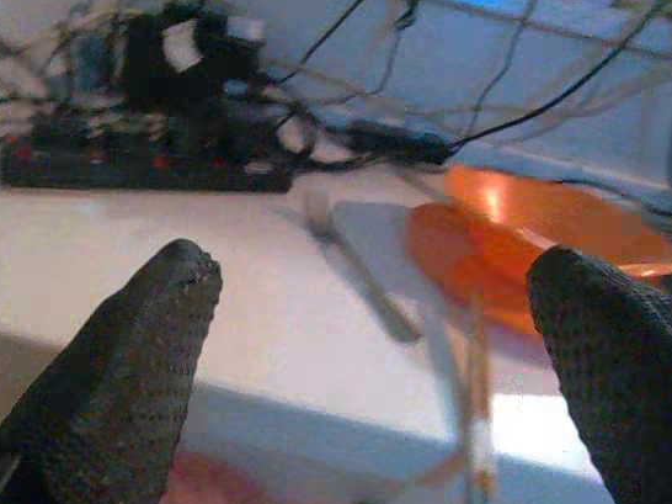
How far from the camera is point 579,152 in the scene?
0.691 meters

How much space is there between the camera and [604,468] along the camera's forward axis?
7.6 centimetres

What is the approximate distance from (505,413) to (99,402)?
0.914 feet

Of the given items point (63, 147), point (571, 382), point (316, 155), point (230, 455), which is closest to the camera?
point (571, 382)

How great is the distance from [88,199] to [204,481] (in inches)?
9.64

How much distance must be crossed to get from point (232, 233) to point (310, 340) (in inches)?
5.37

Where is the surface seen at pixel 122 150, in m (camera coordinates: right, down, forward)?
(-0.186, -0.088, 0.428)

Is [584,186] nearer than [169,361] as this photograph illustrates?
No

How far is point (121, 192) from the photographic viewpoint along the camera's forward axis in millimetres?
428

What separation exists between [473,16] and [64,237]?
21.38 inches

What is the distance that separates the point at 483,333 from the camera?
1.152ft

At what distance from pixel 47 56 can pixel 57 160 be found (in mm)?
245

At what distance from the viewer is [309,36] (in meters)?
0.668

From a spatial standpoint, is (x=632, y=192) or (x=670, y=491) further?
(x=632, y=192)

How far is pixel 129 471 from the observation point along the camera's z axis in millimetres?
64

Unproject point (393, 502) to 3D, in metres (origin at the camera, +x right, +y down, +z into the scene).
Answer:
(0.033, 0.145, 0.294)

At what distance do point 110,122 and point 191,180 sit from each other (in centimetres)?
8.6

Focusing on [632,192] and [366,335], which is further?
[632,192]

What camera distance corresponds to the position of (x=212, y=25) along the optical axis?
58.9 cm

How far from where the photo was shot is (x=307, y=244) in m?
0.415

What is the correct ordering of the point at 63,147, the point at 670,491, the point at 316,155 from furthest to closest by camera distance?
the point at 316,155, the point at 63,147, the point at 670,491

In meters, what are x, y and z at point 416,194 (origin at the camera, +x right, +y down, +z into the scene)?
(0.091, -0.065, 0.566)

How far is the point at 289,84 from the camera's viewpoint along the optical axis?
2.278ft
